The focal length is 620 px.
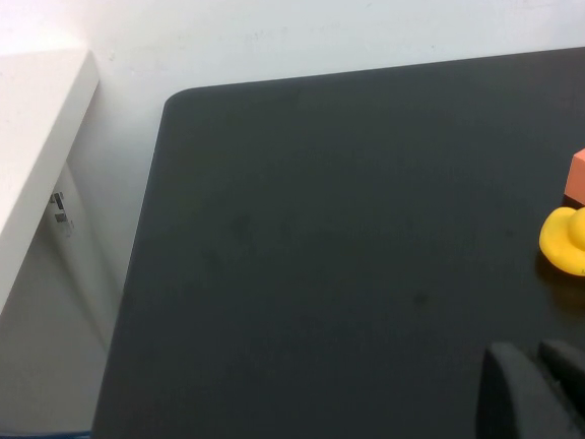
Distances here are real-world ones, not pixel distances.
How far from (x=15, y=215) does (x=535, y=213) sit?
0.41 m

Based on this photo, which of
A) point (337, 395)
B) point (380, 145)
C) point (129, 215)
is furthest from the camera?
point (129, 215)

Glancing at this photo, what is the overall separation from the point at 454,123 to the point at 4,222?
0.41 m

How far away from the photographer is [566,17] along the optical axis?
701mm

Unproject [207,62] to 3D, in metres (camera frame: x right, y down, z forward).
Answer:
(-0.099, -0.184, 0.728)

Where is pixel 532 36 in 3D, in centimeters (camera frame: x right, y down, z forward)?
(27.4, -20.9, 71.4)

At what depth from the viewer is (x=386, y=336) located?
1.335 ft

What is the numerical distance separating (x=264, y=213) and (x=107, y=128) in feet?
1.16

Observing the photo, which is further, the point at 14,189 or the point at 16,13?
the point at 16,13

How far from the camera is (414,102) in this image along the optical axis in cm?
65.7

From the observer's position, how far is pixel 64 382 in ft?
3.30

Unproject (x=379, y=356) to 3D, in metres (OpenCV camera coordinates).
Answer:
(0.056, 0.088, 0.395)

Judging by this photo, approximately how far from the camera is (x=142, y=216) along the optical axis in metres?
0.53

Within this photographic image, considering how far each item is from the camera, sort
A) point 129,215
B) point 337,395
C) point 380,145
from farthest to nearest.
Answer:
point 129,215 → point 380,145 → point 337,395

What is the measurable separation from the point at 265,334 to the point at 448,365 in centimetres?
12.0

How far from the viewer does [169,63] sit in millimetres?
729

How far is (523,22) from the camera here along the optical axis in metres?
0.70

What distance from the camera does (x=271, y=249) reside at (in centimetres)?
48.5

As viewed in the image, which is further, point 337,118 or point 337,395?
point 337,118

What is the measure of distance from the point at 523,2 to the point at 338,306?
45.4 centimetres

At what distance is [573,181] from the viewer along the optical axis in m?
0.50

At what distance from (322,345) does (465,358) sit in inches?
3.57

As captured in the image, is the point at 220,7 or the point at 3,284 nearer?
the point at 3,284
